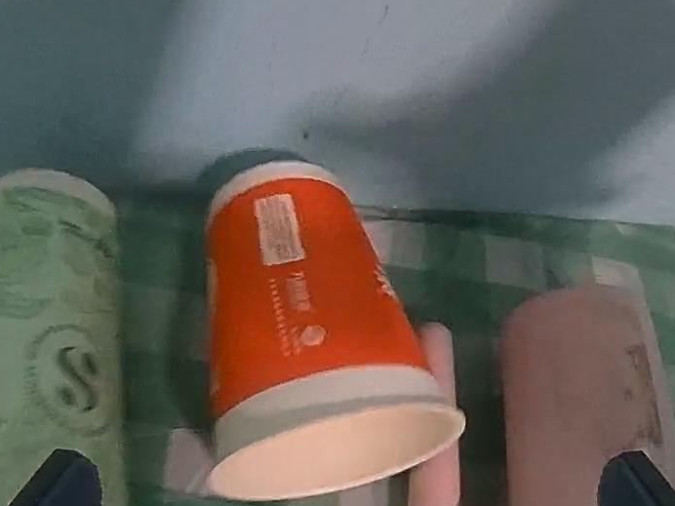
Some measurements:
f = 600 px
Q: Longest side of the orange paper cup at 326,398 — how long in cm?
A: approximately 12 cm
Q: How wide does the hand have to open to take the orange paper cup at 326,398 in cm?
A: approximately 7 cm
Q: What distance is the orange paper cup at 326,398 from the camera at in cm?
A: approximately 16 cm
